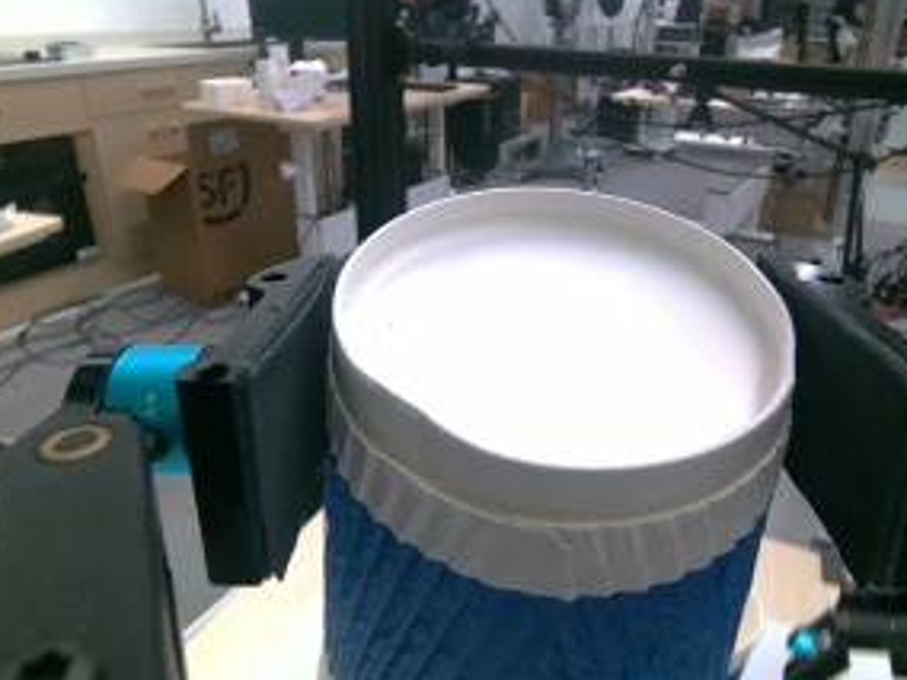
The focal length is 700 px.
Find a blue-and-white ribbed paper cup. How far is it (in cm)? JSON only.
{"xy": [563, 343], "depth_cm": 9.3}
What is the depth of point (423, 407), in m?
0.07
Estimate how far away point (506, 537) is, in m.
0.07
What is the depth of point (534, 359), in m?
0.09
